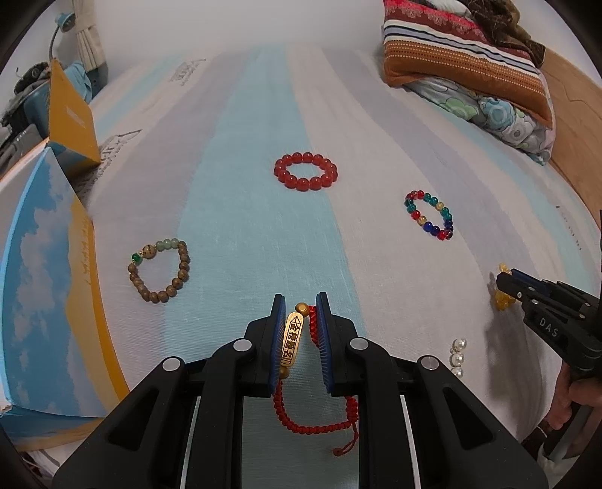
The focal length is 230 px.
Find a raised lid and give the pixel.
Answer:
(72,117)

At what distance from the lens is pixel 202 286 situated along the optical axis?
16.6cm

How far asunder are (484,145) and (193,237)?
0.704m

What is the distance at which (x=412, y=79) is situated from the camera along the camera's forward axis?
1.811 feet

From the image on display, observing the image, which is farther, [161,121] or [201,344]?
[161,121]

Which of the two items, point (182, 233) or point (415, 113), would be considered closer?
point (182, 233)

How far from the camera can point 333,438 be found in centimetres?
11.1

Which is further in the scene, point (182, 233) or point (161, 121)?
point (161, 121)

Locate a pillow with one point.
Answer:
[470,64]

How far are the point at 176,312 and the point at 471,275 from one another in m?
0.270

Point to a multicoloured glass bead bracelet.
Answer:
(430, 219)

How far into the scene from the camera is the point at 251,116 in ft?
1.166

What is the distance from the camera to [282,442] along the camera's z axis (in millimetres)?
108

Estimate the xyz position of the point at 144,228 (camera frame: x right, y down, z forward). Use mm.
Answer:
(-155, -19, 195)

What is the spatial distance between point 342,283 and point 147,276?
16.1 cm

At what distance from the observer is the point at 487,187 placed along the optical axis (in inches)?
11.42

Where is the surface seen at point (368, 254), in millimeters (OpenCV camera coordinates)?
(60, 7, 194)

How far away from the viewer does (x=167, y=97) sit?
0.458 metres

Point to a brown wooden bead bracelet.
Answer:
(160, 272)

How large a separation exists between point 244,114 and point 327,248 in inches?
12.45

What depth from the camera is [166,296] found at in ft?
0.505

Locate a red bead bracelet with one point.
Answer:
(306, 171)

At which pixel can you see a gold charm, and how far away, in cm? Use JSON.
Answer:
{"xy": [292, 340], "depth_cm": 10.6}
